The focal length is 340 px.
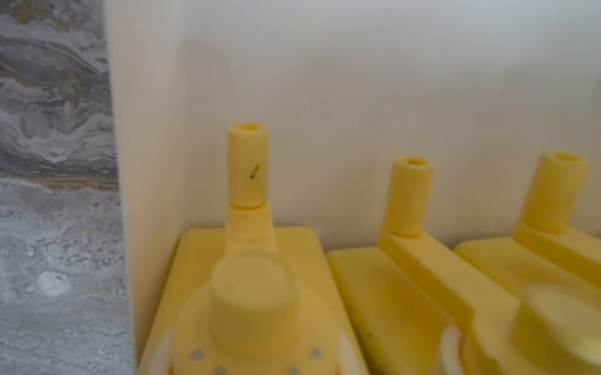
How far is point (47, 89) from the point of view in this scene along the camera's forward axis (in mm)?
90

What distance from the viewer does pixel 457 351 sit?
7.1 centimetres

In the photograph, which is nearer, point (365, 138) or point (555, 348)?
point (555, 348)

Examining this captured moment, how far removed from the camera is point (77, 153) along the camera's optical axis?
0.098 meters

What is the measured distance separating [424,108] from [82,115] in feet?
0.347

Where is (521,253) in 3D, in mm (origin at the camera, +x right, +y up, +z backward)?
(65, -19, -115)

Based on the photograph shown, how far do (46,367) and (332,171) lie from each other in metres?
0.131

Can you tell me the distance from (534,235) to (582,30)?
0.061 m

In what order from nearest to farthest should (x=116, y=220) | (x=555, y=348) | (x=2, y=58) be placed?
(x=555, y=348)
(x=2, y=58)
(x=116, y=220)

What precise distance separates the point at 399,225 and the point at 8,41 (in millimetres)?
118

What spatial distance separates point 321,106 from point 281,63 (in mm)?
18

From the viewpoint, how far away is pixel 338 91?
107 mm

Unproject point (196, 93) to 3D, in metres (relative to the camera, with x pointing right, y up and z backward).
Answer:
(-0.031, 0.026, -0.097)

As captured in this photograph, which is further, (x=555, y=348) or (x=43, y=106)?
(x=43, y=106)

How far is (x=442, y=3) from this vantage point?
0.104 meters

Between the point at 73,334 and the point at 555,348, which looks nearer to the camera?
the point at 555,348

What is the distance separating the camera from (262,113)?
10.4cm

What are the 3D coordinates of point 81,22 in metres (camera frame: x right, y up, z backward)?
(-0.060, 0.042, -0.086)

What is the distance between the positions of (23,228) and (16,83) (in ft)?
0.148

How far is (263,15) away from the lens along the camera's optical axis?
0.307 feet

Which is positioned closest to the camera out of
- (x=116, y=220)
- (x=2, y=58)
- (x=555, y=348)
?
(x=555, y=348)

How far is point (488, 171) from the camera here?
0.130m

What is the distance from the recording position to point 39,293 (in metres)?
0.112
